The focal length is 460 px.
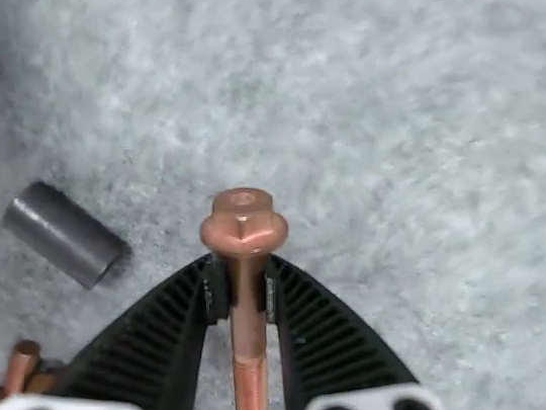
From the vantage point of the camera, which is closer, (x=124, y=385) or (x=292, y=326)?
(x=124, y=385)

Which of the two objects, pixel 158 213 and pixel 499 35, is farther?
pixel 158 213

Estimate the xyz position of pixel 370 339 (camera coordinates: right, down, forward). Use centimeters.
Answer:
(2.0, 2.7, 9.5)

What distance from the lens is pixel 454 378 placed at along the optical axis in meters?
0.144

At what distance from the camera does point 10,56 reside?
0.125m

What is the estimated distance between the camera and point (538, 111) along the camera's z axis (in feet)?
0.389

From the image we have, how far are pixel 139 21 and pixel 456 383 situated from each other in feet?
0.458

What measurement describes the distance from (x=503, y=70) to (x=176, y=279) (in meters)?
0.096

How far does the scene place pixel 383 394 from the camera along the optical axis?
7.9 centimetres

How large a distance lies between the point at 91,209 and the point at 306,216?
0.068 meters

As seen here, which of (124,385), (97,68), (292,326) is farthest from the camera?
(97,68)

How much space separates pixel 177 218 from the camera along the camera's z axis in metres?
0.141

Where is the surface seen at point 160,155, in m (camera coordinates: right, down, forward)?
(-0.033, -0.015, 0.133)

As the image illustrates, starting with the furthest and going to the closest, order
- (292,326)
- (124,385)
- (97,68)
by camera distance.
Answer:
(97,68) → (292,326) → (124,385)

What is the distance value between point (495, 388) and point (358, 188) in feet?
0.244

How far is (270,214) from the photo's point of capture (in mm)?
114

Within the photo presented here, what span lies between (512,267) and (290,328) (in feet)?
0.228

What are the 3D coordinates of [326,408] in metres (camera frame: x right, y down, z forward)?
(0.008, 0.032, 0.075)

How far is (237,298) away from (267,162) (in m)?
0.039

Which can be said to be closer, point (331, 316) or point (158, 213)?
point (331, 316)

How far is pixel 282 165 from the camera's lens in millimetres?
131

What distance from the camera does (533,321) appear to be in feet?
0.439

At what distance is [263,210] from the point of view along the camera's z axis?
11.4cm
